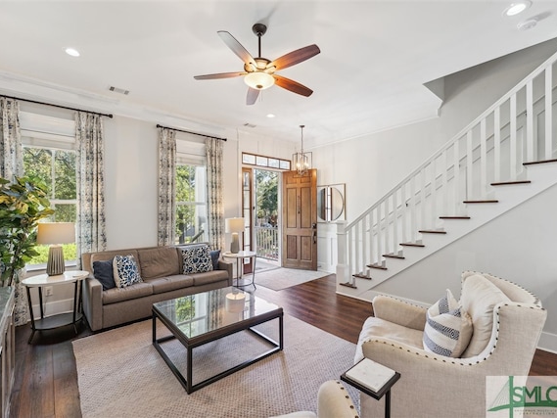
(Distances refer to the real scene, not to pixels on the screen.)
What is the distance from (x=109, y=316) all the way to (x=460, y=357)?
11.2ft

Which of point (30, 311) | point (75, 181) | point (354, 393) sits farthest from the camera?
point (75, 181)

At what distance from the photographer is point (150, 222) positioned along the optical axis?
4326 millimetres

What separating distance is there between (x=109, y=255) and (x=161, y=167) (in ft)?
5.18

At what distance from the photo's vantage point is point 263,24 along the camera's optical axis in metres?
2.39

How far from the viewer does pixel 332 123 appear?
5.34 m

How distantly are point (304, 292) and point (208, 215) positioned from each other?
7.31ft

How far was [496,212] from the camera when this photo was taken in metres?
2.99

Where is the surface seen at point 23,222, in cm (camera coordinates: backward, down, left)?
(-287, 15, 282)

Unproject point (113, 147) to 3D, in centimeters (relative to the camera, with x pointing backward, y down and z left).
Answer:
(-399, -94, 253)

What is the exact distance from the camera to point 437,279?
3437 mm

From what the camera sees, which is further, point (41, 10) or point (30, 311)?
point (30, 311)

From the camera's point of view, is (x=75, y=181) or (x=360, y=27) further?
(x=75, y=181)

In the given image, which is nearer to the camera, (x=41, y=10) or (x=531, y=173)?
(x=41, y=10)

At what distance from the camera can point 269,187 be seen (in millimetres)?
8019

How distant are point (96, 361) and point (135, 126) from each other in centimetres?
332

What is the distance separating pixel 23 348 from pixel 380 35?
15.6 ft

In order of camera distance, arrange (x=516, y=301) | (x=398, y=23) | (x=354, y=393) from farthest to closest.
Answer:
(x=398, y=23)
(x=354, y=393)
(x=516, y=301)

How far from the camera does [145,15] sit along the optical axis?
2.26 m

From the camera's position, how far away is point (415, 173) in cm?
369

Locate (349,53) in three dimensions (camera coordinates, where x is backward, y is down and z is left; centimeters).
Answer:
(-290, -169, -77)

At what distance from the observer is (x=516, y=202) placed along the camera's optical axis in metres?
2.86

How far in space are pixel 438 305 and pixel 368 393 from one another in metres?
1.22
